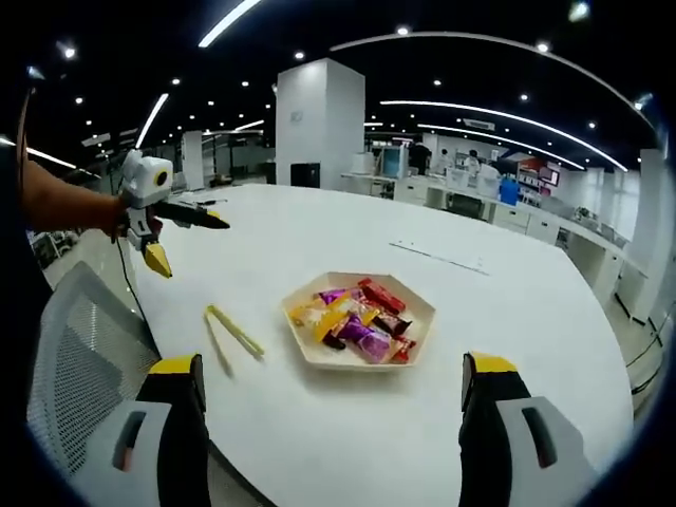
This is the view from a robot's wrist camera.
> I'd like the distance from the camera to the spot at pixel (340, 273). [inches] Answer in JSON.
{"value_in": 15.3}
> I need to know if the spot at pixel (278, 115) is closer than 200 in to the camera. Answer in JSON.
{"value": true}
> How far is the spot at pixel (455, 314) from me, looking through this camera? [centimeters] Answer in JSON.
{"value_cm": 33.1}
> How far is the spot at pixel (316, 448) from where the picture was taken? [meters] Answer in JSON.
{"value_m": 0.150}
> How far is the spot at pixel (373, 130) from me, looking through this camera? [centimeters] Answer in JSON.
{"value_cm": 550.2}
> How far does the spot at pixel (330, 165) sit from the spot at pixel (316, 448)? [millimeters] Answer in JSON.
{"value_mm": 3038}
